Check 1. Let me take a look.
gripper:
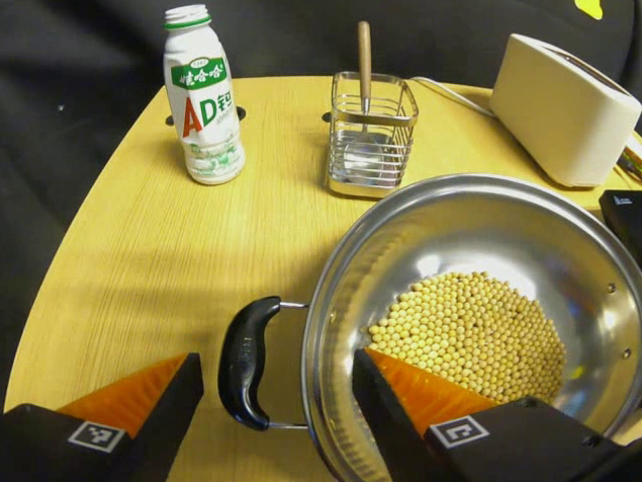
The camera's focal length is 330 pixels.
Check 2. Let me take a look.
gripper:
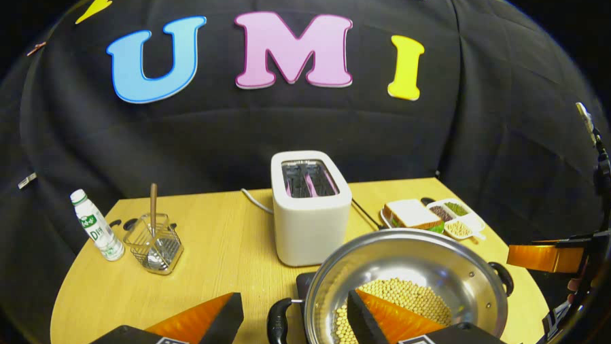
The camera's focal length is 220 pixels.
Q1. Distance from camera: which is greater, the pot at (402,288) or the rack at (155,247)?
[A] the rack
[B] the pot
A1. [A]

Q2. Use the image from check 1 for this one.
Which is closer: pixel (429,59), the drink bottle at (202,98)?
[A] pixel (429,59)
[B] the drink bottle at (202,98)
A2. [B]

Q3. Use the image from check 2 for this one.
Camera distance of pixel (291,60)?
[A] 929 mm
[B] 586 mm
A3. [B]

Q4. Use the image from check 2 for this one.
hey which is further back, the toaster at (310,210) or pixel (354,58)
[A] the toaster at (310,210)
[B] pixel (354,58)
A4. [B]

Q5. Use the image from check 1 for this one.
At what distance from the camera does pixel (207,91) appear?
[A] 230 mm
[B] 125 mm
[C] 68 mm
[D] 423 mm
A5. [A]

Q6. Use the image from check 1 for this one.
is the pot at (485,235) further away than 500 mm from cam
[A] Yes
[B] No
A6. [B]

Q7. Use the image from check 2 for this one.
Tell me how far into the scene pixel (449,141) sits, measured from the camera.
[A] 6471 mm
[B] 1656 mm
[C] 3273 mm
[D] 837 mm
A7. [D]

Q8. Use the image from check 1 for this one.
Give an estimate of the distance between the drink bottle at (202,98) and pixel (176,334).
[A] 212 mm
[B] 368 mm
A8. [A]

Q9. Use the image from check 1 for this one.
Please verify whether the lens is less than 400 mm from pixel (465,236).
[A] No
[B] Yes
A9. [B]

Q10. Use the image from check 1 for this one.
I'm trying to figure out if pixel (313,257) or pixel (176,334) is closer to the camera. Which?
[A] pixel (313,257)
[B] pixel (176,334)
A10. [B]

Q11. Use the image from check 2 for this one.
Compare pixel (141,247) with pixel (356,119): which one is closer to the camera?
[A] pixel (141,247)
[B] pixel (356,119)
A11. [A]

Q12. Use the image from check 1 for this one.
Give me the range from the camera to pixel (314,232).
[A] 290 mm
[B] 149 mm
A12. [A]

